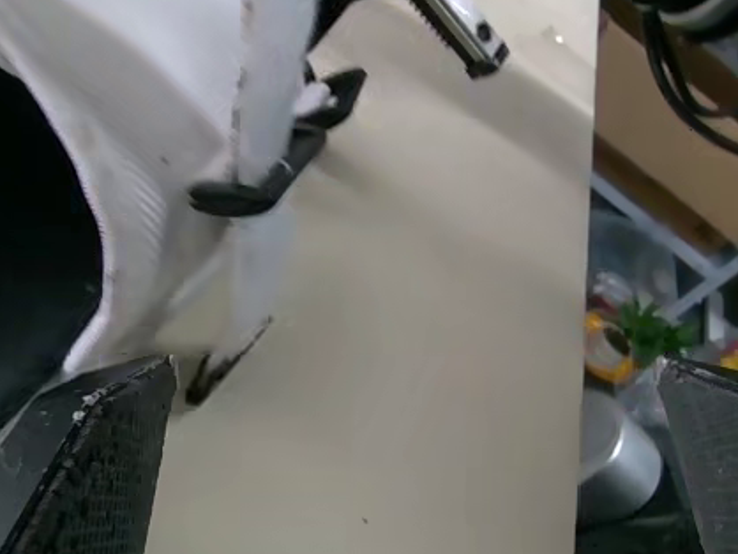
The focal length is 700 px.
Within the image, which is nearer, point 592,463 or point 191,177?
point 191,177

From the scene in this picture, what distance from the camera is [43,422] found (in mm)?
69

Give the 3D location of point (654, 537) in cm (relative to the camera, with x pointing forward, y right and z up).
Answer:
(34.3, 14.3, -13.1)

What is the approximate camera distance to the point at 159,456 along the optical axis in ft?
0.303

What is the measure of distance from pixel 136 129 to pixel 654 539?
333 mm

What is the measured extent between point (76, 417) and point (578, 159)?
290 millimetres

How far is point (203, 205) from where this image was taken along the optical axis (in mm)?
108

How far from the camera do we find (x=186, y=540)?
0.120 m

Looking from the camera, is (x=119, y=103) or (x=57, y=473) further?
(x=119, y=103)

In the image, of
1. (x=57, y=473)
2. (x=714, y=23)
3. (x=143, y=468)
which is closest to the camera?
(x=57, y=473)

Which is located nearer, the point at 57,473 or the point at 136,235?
the point at 57,473

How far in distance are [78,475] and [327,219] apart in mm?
149

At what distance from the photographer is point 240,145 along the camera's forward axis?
10.7cm

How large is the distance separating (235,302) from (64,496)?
0.251 feet

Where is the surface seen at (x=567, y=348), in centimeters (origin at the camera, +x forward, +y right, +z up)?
(23.6, 6.7, -2.4)

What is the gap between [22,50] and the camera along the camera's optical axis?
0.094 meters

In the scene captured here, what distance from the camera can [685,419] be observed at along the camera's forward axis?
0.309 feet

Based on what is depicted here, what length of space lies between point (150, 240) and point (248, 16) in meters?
0.039

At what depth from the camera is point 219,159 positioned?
0.364ft

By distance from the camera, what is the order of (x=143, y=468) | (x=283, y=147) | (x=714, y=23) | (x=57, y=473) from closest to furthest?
(x=57, y=473)
(x=143, y=468)
(x=283, y=147)
(x=714, y=23)

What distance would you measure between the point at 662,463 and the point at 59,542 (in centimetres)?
43.0

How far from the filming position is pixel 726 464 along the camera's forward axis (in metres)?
0.083

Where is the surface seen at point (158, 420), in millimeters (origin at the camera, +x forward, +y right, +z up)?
(91, -28, -19)
